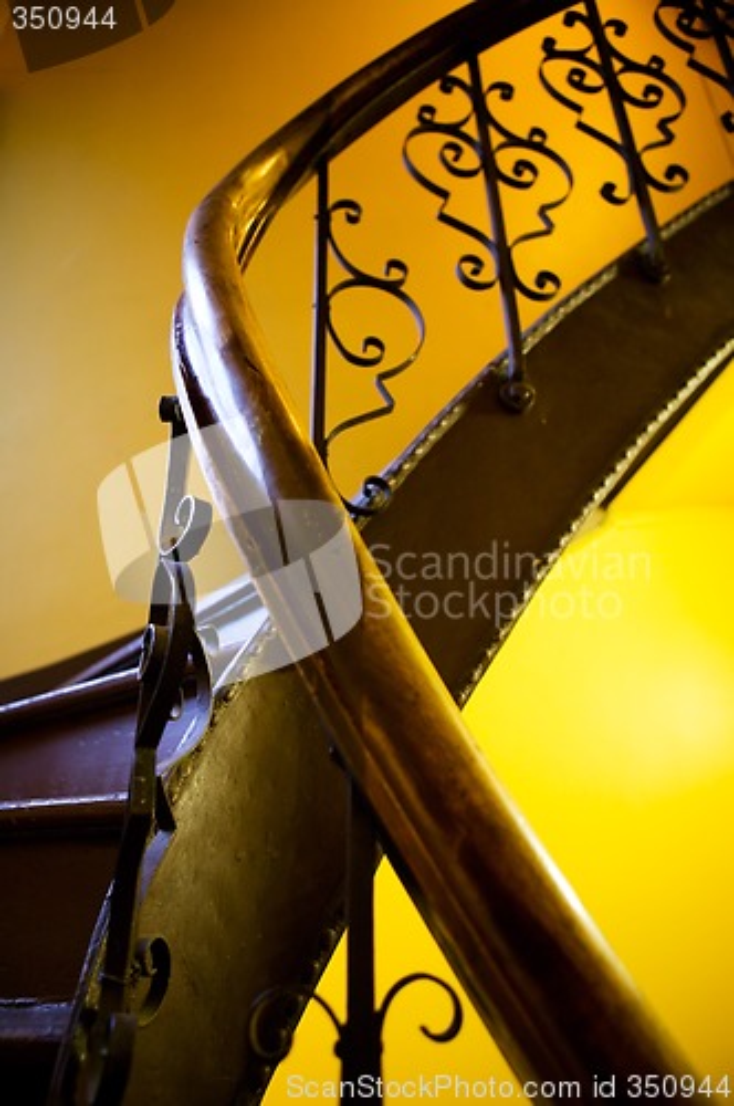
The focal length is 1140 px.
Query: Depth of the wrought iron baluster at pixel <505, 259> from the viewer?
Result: 2.8 metres or so.
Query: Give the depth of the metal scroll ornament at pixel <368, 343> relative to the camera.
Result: The depth is 2.7 metres.
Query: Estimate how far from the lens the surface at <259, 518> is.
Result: I'd estimate 1.7 metres.
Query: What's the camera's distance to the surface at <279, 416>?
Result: 1.8 metres from the camera.
